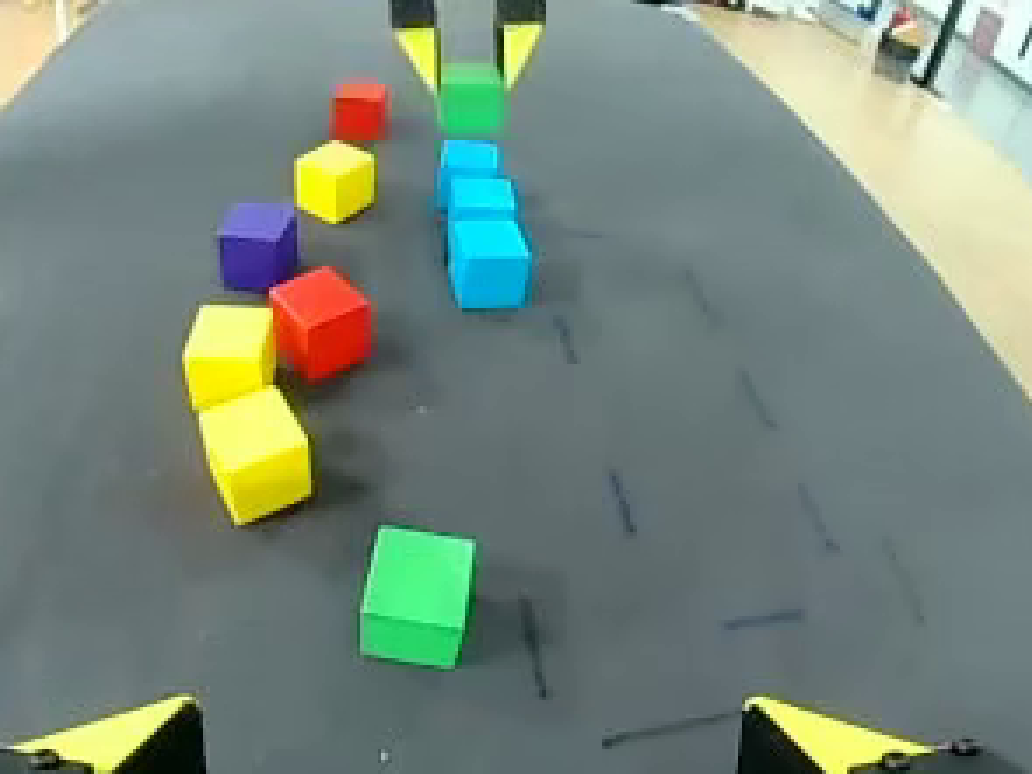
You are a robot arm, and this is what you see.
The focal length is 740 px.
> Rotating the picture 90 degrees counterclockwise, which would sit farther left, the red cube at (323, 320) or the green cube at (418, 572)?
the red cube
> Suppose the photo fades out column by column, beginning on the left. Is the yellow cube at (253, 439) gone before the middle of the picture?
yes
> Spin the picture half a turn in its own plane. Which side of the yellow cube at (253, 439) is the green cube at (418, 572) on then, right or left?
left
